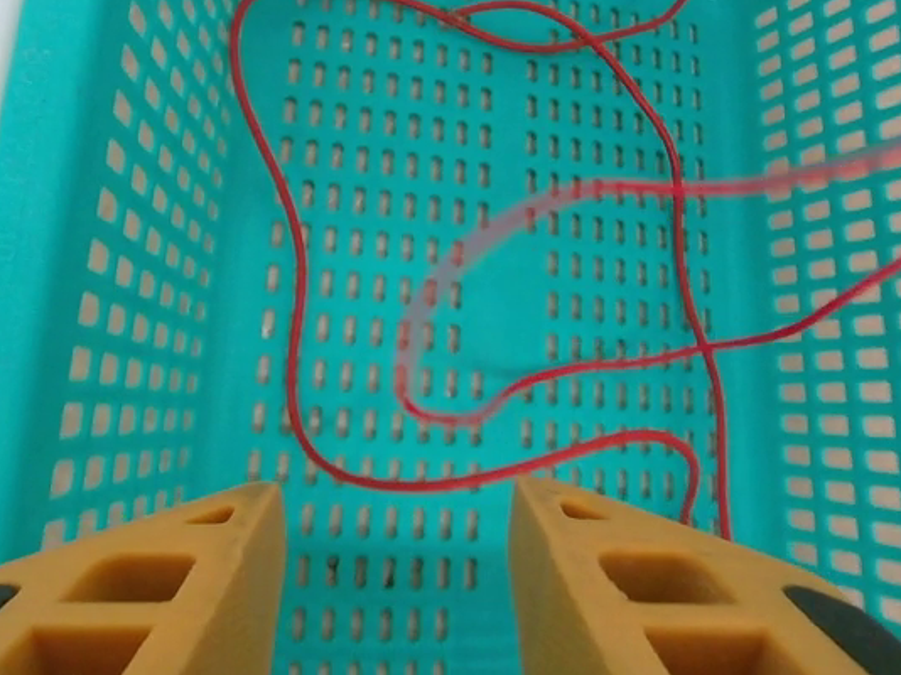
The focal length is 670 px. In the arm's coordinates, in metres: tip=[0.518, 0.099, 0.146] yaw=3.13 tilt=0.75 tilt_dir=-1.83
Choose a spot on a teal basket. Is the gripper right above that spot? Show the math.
Teal basket: at (117, 377)
Going straight down, the gripper lands at: (313, 472)
Gap right in the image ≈ -0.049 m
Gap up in the image ≈ 0.022 m
Image right, in the arm's axes = (cos(yaw), sin(yaw)) = (cos(3.13), sin(3.13)) = (-1.000, 0.012)
Image up, in the arm's axes = (-sin(yaw), cos(yaw)) = (-0.012, -1.000)
Move = gap right × image right + gap up × image up = -0.049 × (-1.000, 0.012) + 0.022 × (-0.012, -1.000) = (0.049, -0.023) m
New position = tip + move = (0.518, 0.099) + (0.049, -0.023) = (0.567, 0.076) m
Length of the move = √(0.049² + (-0.023)²) = 0.054 m
Lined up (within 0.02 m)? 0.054 ≥ 0.02, so no
